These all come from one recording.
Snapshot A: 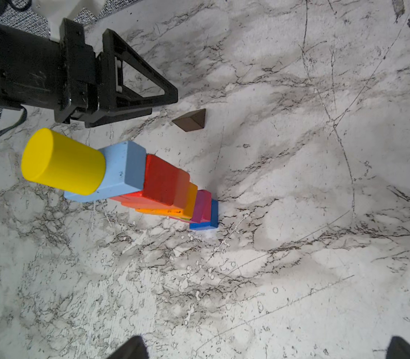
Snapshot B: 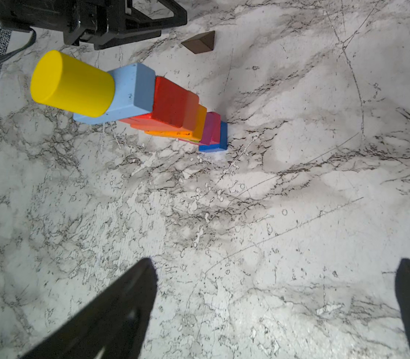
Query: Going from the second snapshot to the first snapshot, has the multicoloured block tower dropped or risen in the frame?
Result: Dropped.
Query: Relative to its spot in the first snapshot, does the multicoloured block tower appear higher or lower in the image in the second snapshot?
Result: Higher.
